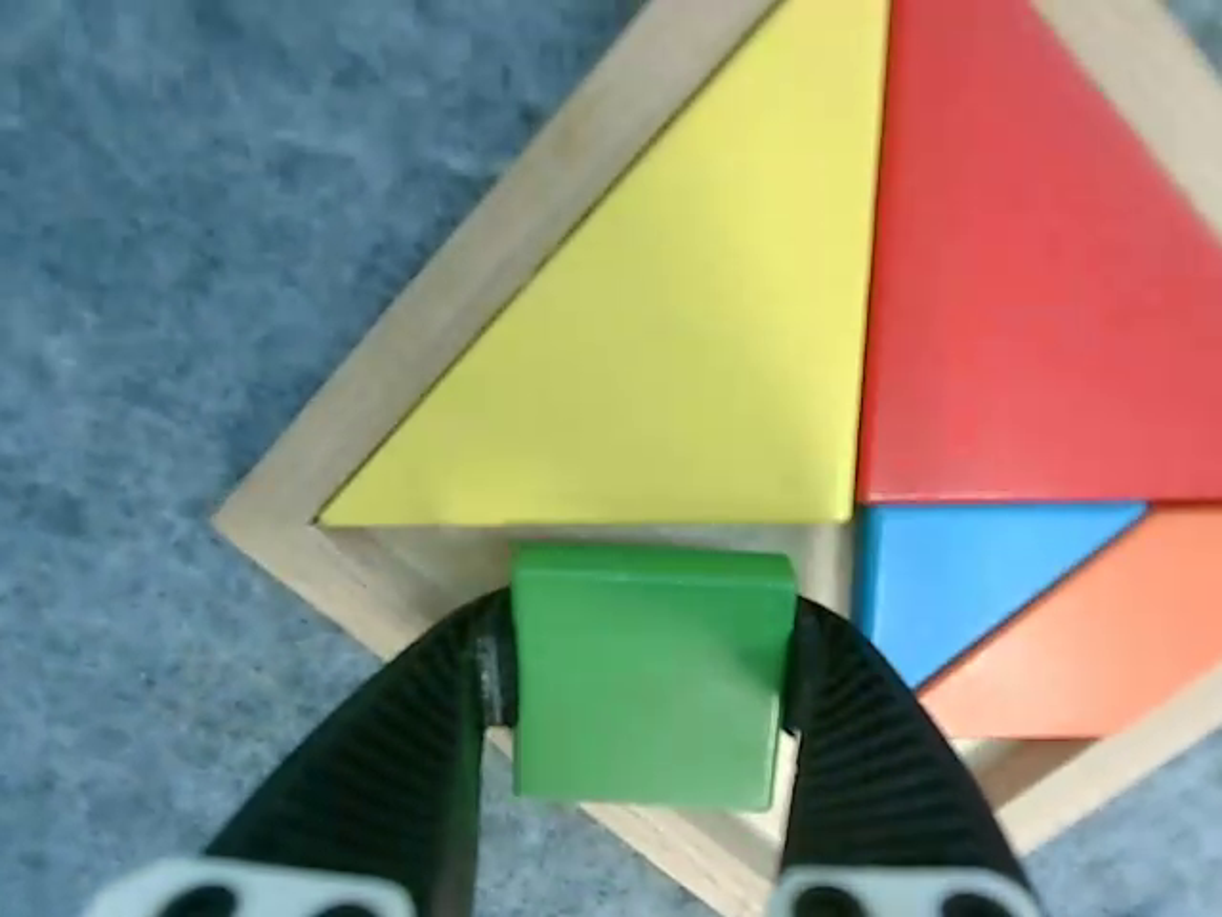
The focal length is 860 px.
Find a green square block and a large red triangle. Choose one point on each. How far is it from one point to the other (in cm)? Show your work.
Green square block: pixel (650, 633), depth ≈ 11.0 cm
Large red triangle: pixel (1032, 268), depth ≈ 9.8 cm
Gap across the image ≈ 6.2 cm
Depth gap = 11.0 − 9.8 = 1.2 cm
Distance = √(gap across the image² + depth gap²) = √(6.2² + 1.2²) = 6.3 cm
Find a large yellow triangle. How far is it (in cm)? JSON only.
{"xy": [669, 344], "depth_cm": 10.3}
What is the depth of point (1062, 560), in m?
0.111
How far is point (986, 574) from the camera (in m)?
0.112
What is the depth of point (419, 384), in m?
0.107
